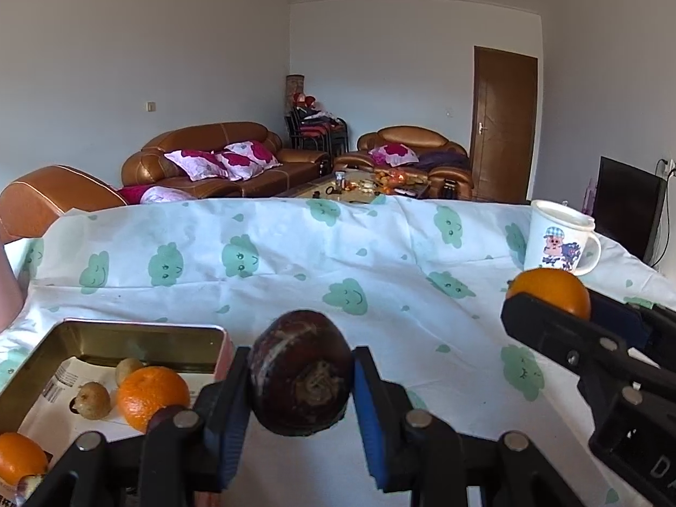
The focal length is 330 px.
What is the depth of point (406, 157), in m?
3.290
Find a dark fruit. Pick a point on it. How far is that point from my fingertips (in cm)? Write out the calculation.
Where the fingertips would meet: pixel (303, 359), depth ≈ 13.1 cm
Dark fruit: pixel (301, 373), depth ≈ 9.8 cm
Forward = object depth - fingertip depth = 9.8 - 13.1 = -3.3 cm
Right of the fingertips ≈ 0.0 cm
Down from the fingertips ≈ -0.4 cm
Total distance = √(forward² + right² + down²) = √((-3.3)² + 0.0² + (-0.4)²) = 3.3 cm
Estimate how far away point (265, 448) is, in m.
0.178
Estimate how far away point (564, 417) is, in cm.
17.1
